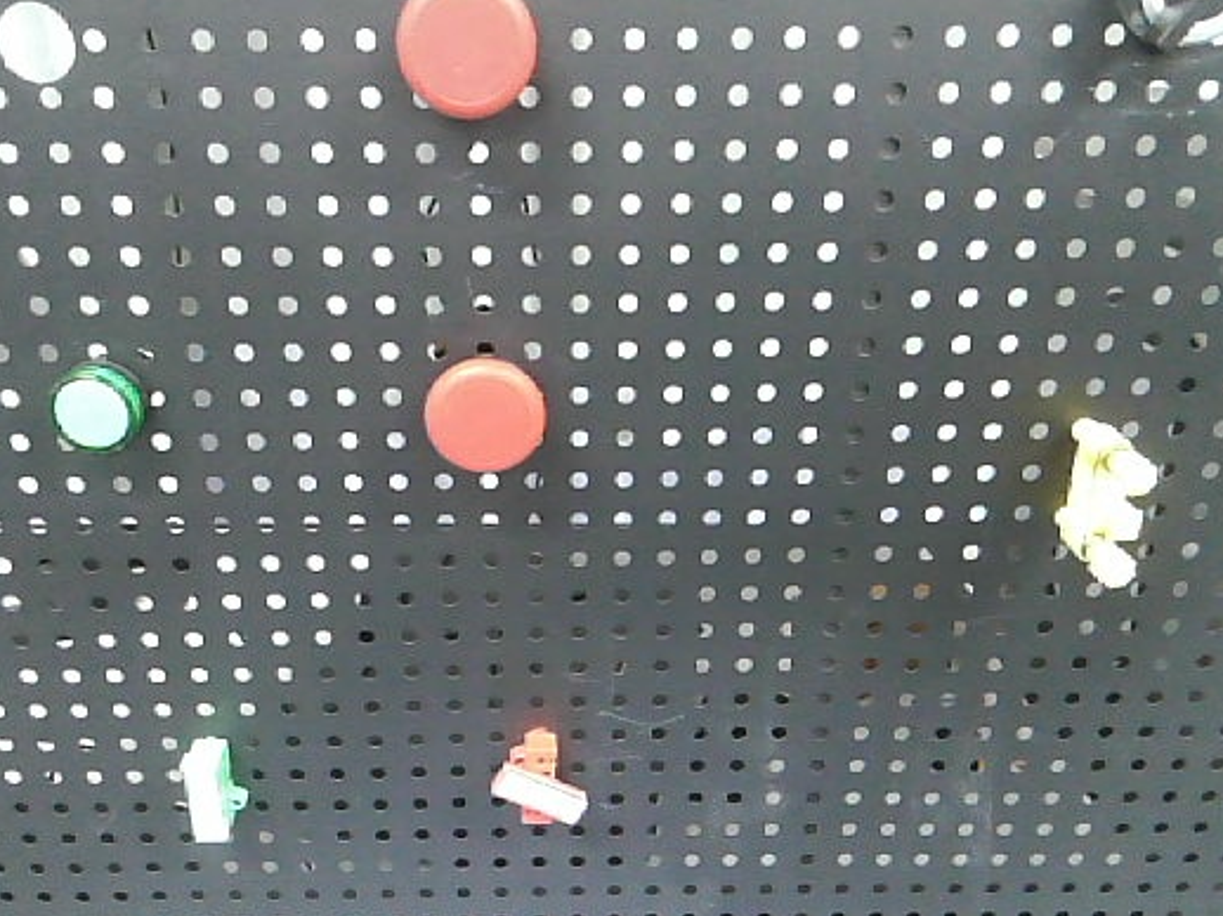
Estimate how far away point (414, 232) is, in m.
0.367
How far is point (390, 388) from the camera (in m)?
0.388
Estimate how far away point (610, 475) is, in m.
0.405
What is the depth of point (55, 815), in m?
0.471
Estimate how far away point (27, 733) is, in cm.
45.1
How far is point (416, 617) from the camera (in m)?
0.430
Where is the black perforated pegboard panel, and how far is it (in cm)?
(350, 520), 41.0 cm
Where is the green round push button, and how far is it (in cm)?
(97, 407), 37.8 cm
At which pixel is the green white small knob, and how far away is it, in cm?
(216, 796), 44.2 cm
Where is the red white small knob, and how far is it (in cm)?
(530, 780), 44.6 cm
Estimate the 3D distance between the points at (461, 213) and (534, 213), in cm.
2.3
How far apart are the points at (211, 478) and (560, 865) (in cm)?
21.4
